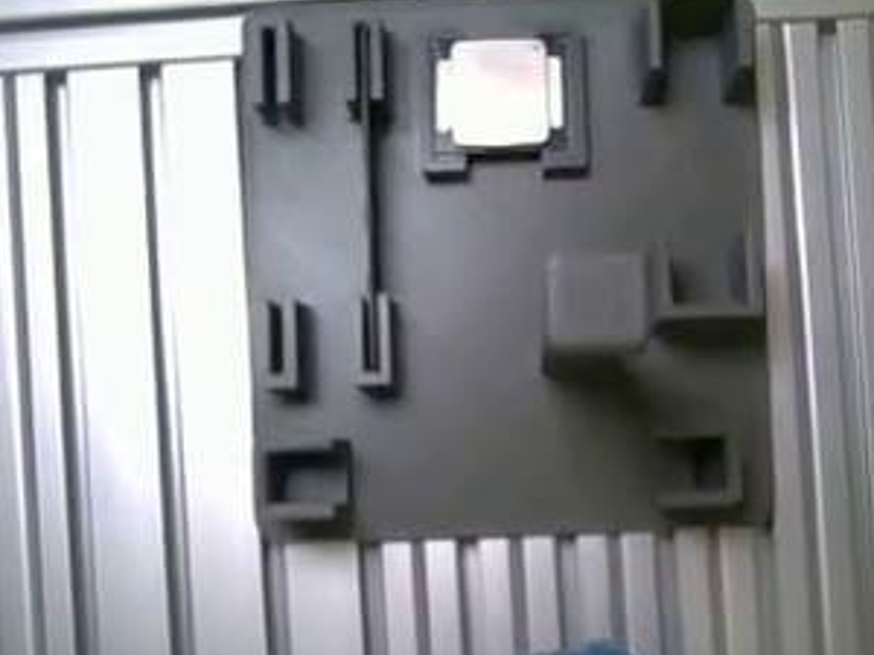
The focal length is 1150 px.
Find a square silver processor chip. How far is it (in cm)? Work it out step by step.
Pixel: (499, 82)
Endpoints: (435, 99), (563, 91)
Size in pixels = √((563 − 435)² + (99 − 91)²) = 128 px
Physical size ≈ 5.0 cm
Depth = focal length × physical size / size in pixels = 1150 × 5.0 / 128 = 44.9 cm
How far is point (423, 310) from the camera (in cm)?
46.0
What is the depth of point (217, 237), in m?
0.467
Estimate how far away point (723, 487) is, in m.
0.427
